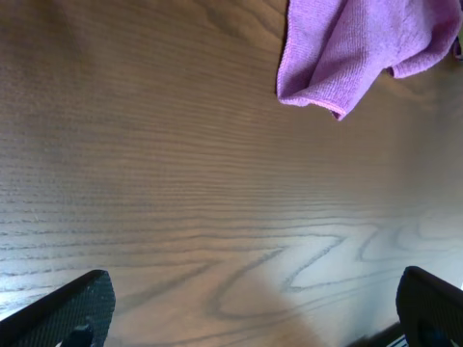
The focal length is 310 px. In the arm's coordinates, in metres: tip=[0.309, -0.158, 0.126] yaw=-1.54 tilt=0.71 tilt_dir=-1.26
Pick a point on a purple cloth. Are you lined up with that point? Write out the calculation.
Purple cloth: pixel (355, 38)
Where the gripper would land if lowered straight down: (108, 180)
Error right in the picture: about 0.210 m
Error up in the picture: about 0.101 m
Picture right, in the arm's axes = (cos(yaw), sin(yaw)) = (cos(-1.54), sin(-1.54)) = (0.031, -1.000)
Picture up, in the arm's axes = (-sin(yaw), cos(yaw)) = (1.000, 0.031)
Move = error right * picture right + error up * picture up = 0.210 * (0.031, -1.000) + 0.101 * (1.000, 0.031) = (0.108, -0.207) m
Target = tip + move = (0.309, -0.158) + (0.108, -0.207) = (0.417, -0.365) m
Distance to move = sqrt(0.108^2 + (-0.207)^2) = 0.233 m
Lined up (within 0.02 m)? 0.233 >= 0.02, so no
